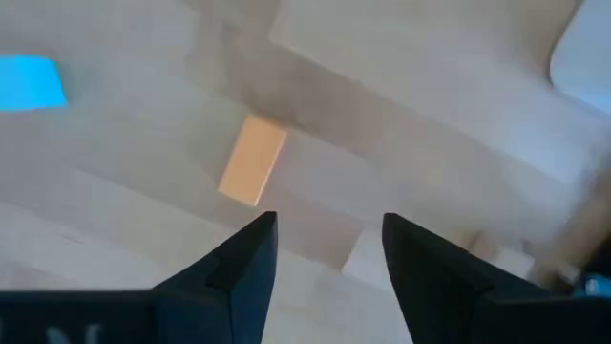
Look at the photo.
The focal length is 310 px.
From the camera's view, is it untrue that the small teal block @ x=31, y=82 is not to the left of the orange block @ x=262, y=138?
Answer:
yes
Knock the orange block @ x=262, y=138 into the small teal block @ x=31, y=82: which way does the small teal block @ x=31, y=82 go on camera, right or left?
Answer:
left
